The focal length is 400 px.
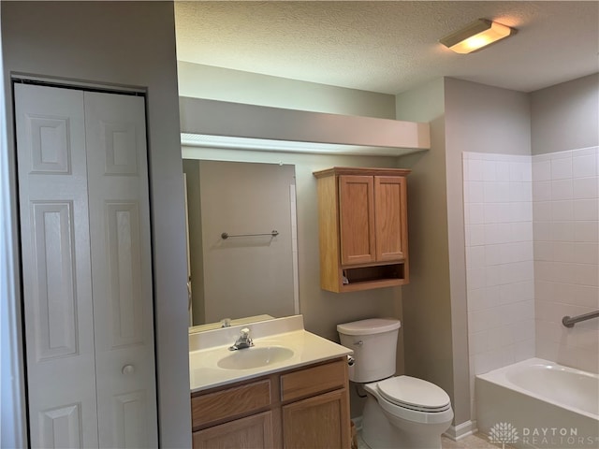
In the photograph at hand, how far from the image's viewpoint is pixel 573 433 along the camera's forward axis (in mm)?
2447

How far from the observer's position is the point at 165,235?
66.1 inches

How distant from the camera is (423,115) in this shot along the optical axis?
117 inches

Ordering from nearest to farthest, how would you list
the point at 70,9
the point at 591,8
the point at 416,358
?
the point at 70,9
the point at 591,8
the point at 416,358

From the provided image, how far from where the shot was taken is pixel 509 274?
3111mm

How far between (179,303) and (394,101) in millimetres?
2360

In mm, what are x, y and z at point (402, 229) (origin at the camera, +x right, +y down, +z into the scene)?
(749, 37, 2932)

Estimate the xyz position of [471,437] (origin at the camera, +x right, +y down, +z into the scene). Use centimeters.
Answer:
(122, 151, 287)

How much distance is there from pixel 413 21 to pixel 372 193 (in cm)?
113

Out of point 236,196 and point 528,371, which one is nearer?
point 236,196

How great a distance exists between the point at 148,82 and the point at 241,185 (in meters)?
1.00

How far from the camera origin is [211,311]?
2.46 metres

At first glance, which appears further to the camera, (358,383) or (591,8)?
(358,383)

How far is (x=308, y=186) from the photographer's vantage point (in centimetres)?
282

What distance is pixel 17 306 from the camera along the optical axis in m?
1.44

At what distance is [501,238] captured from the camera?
306 cm

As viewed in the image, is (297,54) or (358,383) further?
(358,383)

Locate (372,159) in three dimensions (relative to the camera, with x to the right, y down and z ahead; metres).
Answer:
(0.56, -0.50, 3.13)

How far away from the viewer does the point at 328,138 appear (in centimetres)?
256

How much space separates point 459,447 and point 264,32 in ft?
9.42

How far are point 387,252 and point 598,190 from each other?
5.00ft

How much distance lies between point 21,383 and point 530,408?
285 cm

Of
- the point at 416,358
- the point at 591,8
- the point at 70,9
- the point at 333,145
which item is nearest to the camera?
the point at 70,9
